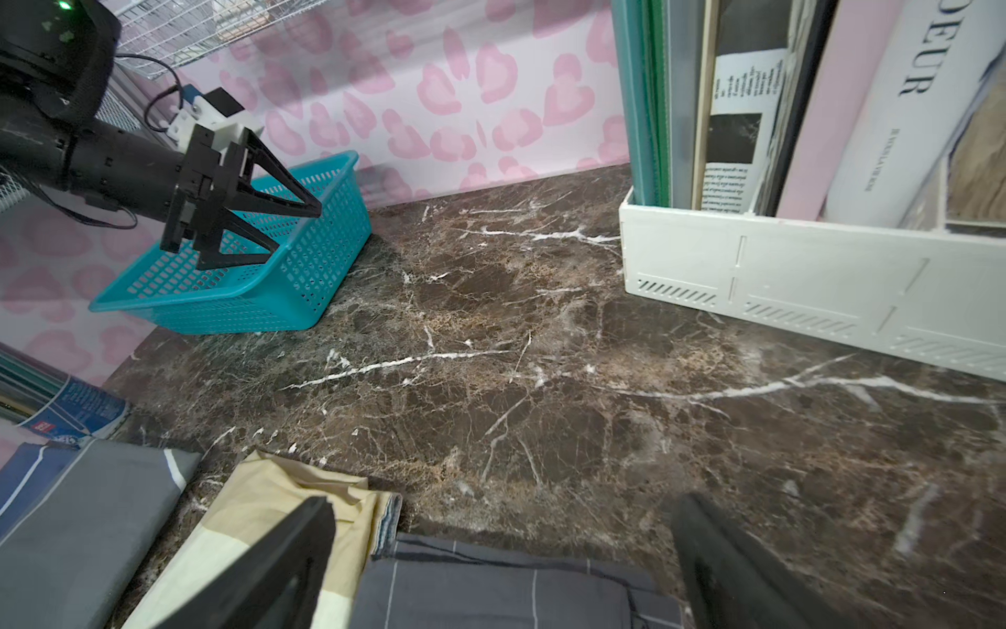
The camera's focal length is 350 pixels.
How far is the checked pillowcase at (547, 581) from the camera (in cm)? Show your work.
Actual size ≈ 19.5 cm
Edge pixels: (361, 581), (654, 581)
Apparent size = 654 - 361 = 293 px
Distance = focal length · actual size / apparent size = 350 · 19.5 / 293 = 23.3 cm
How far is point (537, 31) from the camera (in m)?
0.41
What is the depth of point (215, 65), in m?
0.55
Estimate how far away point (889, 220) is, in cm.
23.4
